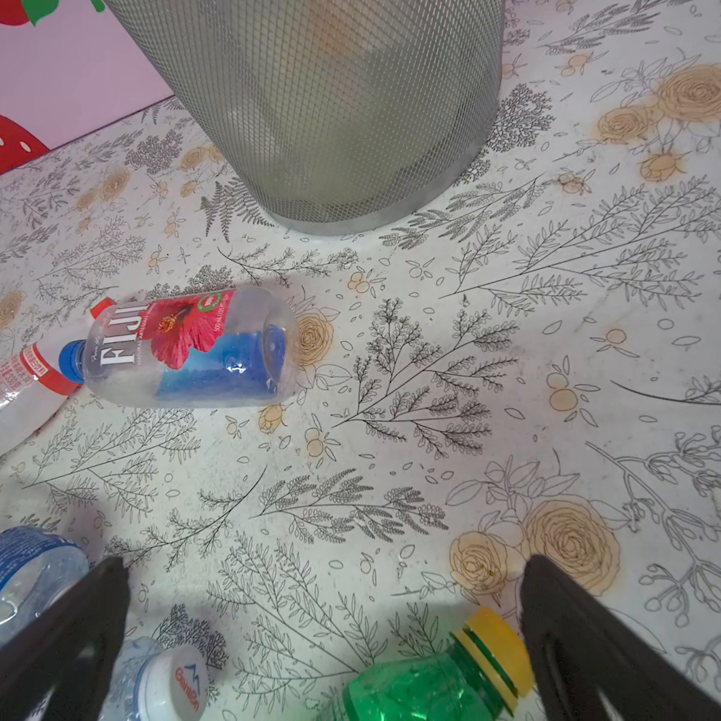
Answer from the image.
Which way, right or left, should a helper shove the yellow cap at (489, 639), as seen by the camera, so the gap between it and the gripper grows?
right
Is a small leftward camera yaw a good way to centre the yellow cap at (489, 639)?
no
